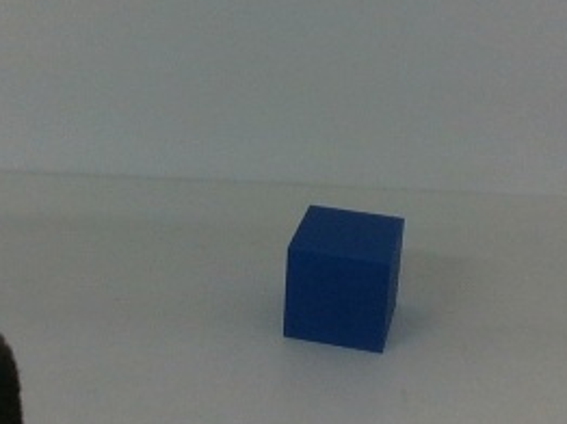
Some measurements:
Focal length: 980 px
- Report the depth value at the blue cube at (347,243).
Options: 224.1 cm | 490.0 cm | 102.5 cm | 46.9 cm
- 46.9 cm
- Could you tell me whether the blue cube at (347,243) would fit into a gap 6.3 cm wide?
Options: No | Yes
- Yes
